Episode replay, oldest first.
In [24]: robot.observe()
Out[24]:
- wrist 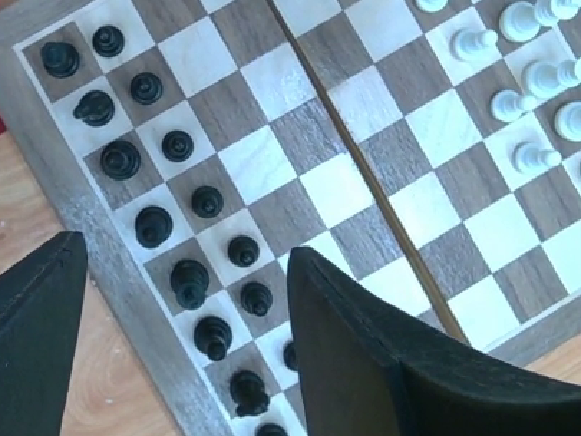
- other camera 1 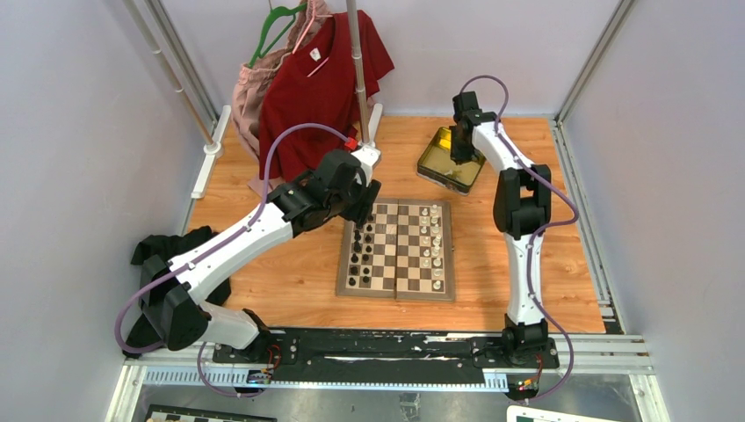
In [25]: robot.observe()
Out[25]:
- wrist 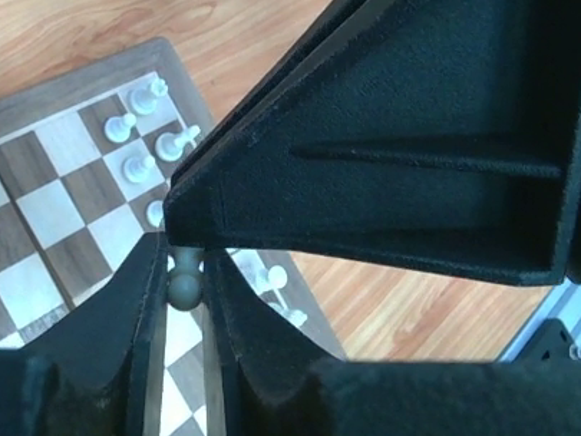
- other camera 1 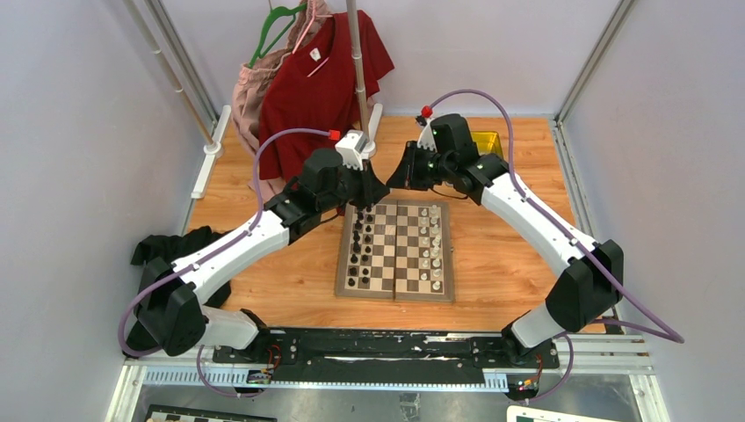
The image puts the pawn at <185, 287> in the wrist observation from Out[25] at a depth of 13.1 cm.
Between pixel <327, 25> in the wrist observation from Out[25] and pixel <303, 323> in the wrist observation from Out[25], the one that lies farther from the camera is pixel <303, 323> in the wrist observation from Out[25].
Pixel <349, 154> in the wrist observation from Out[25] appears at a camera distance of 12.7 cm.
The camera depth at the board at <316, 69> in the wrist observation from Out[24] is 31.0 cm.
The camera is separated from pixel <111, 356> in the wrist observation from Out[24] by 33.4 cm.
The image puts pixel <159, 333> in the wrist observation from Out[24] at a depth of 31.2 cm.
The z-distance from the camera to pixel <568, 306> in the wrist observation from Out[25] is 62.9 cm.
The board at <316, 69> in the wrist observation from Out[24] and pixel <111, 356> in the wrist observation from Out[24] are 18.8 cm apart.
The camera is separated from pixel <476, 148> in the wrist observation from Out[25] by 12.4 cm.
